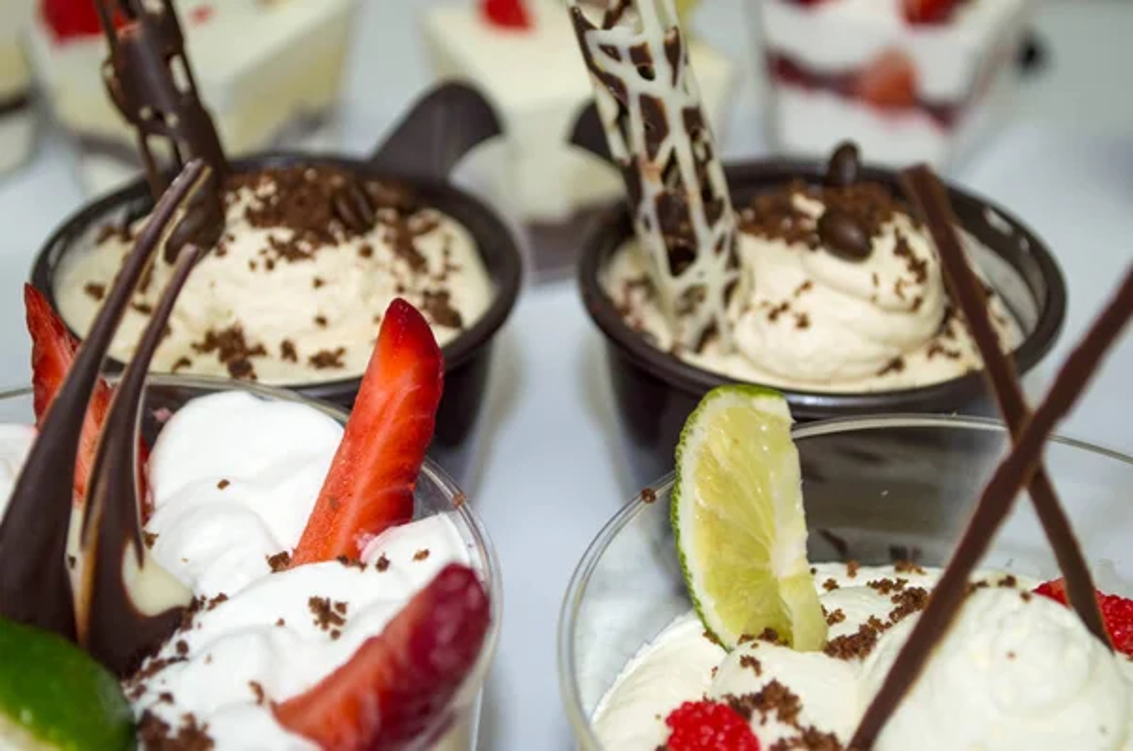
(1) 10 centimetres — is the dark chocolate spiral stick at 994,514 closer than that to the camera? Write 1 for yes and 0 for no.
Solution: 0
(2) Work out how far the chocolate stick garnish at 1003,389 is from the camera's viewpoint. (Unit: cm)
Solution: 22.4
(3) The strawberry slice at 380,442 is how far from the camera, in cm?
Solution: 25.9
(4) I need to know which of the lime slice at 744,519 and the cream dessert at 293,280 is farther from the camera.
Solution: cream dessert
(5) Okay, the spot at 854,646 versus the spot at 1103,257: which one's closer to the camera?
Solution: spot at 854,646
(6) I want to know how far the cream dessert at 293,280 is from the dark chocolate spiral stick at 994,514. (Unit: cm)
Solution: 14.2
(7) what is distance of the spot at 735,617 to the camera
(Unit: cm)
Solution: 26.5
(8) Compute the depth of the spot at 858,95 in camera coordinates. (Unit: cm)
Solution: 41.5
